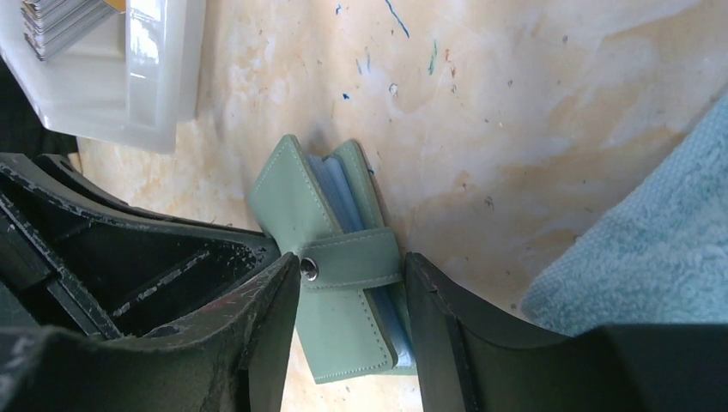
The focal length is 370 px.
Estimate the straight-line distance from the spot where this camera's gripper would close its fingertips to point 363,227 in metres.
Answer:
0.018

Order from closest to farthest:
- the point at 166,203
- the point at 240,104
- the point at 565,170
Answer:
the point at 565,170
the point at 240,104
the point at 166,203

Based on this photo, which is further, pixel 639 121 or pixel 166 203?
pixel 166 203

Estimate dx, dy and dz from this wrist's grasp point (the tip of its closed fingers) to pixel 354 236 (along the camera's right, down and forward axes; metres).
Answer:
(0.000, -0.009, 0.001)

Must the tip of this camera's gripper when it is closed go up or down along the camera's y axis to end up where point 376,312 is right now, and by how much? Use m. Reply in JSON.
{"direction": "down", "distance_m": 0.020}

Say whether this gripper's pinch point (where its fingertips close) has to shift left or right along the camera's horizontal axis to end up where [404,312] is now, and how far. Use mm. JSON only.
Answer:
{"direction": "right", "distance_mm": 21}

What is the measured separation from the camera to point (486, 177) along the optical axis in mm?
126

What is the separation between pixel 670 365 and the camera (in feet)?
0.104

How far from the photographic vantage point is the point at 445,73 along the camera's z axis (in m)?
0.129

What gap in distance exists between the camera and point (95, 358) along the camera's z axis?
0.039 m

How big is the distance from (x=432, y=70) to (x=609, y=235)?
0.257 ft

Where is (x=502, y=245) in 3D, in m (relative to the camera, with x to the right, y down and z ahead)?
(0.047, 0.013, 0.127)

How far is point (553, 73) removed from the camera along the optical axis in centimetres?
10.7

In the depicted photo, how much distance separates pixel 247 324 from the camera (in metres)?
0.082

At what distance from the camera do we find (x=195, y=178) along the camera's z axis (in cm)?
27.4

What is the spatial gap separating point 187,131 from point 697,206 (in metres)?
0.281

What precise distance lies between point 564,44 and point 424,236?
7.9 cm

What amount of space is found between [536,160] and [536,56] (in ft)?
0.100

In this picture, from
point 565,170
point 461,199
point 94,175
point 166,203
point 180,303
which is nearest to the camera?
point 565,170

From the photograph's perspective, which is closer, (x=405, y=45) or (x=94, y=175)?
(x=405, y=45)

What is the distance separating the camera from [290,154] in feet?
0.544

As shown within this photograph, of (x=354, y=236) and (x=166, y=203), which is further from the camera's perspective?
(x=166, y=203)

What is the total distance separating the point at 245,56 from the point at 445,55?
0.126 m

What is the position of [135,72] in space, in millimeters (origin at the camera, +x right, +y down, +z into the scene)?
(-127, -75, 203)

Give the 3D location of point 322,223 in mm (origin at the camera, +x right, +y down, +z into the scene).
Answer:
(-18, 6, 157)

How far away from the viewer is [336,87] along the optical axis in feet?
0.536

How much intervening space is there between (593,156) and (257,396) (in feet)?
0.358
